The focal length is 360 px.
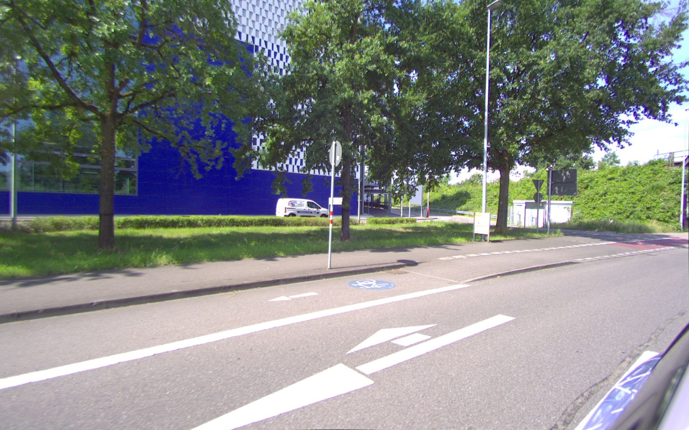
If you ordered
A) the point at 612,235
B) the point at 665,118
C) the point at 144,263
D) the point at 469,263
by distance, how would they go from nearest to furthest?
the point at 144,263
the point at 469,263
the point at 665,118
the point at 612,235

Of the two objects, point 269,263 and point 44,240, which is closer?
point 269,263

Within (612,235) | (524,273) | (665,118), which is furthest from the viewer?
(612,235)

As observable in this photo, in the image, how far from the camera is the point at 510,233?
67.2ft

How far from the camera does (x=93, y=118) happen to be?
38.4ft

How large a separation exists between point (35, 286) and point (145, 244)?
23.1 ft

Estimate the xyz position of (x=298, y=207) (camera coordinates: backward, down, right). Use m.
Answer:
(-26.88, -0.25, -3.12)

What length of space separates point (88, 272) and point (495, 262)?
32.5 ft

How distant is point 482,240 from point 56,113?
16.1 metres

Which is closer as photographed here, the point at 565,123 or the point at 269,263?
the point at 269,263

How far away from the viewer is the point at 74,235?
14300 mm

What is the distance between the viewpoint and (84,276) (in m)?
6.89

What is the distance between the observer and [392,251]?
11.5 m

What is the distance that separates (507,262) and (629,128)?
539 inches

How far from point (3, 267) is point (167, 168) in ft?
85.5

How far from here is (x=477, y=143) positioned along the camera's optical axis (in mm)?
18087

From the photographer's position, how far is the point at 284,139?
17.4m

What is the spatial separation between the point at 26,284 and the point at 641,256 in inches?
704

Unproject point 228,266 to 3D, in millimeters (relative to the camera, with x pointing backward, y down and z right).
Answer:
(-8263, 1245, -2592)

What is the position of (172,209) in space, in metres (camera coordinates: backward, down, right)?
(-31.60, -0.16, -14.86)

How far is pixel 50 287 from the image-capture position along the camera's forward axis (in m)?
5.98

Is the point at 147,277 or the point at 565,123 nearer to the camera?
the point at 147,277

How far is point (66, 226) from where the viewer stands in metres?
15.7
